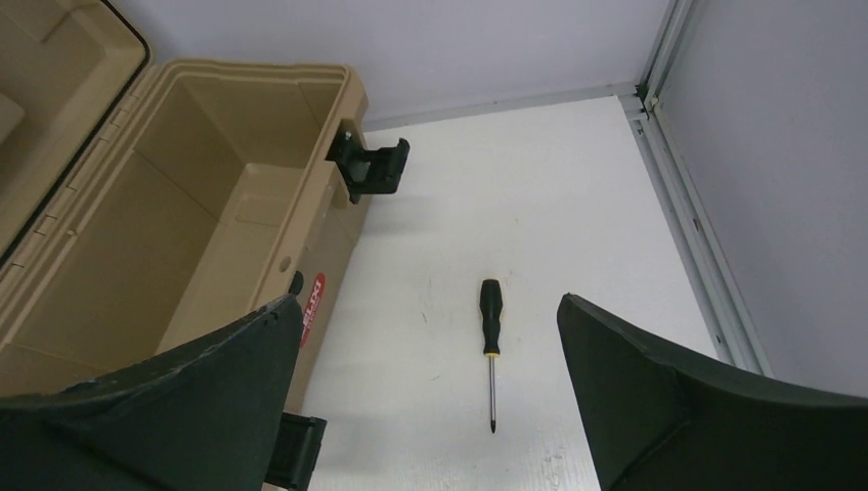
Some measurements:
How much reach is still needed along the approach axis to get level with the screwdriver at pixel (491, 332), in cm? 14.4 cm
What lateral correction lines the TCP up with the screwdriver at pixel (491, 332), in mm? 60 mm to the right
